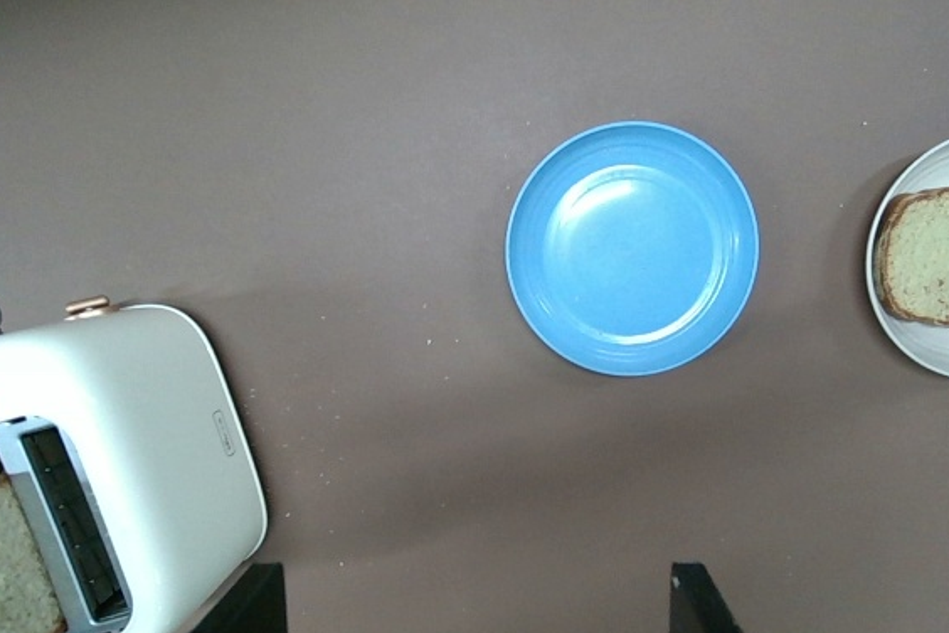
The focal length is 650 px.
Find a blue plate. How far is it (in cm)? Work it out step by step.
Position in the image: (635, 236)
Edges: (632, 122), (632, 374)
Size in pixels = 374 − 122 = 252 px
True size ≈ 19.9 cm
Distance from the camera = focal length × true size ÷ size in pixels = 650 × 19.9 ÷ 252 = 51.3 cm
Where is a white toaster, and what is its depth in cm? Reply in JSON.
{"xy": [110, 423], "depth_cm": 39.8}
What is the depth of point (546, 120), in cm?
52.2
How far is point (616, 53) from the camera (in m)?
0.52
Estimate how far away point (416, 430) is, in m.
0.56
